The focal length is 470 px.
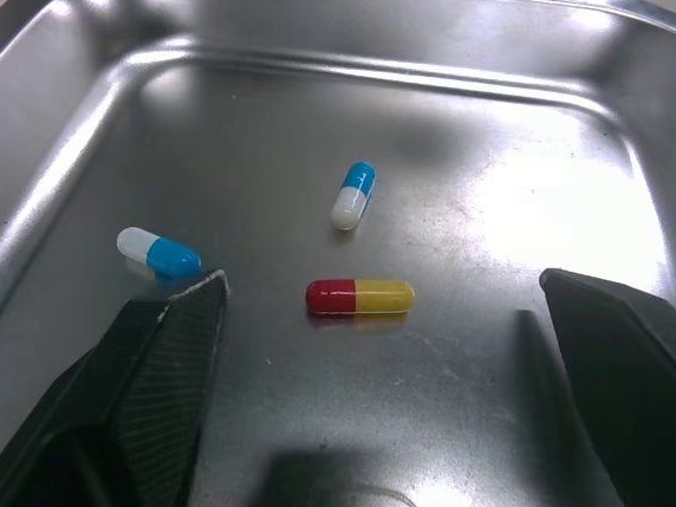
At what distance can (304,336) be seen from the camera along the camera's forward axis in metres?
0.099

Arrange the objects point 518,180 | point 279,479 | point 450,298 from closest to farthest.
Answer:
point 279,479 < point 450,298 < point 518,180

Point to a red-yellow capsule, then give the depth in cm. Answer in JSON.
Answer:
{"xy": [361, 297], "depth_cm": 10.1}

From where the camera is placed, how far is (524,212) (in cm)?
12.1

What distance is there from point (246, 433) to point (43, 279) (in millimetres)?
57

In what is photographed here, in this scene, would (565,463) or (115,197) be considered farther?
(115,197)

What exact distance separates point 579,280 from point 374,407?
4.5 cm

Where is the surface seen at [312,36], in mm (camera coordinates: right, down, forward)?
(-8, -67, 142)

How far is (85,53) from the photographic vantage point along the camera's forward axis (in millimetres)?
130

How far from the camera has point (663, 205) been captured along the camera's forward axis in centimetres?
12.1

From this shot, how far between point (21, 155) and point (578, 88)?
0.518ft

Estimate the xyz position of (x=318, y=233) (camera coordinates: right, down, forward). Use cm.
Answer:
(-0.5, -0.5, 11.3)

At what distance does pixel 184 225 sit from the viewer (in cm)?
11.3

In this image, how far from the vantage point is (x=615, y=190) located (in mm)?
126

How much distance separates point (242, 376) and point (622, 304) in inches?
2.73

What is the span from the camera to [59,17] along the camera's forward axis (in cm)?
12.6

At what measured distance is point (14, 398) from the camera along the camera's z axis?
8.8 cm

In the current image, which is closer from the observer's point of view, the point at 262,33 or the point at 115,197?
the point at 115,197
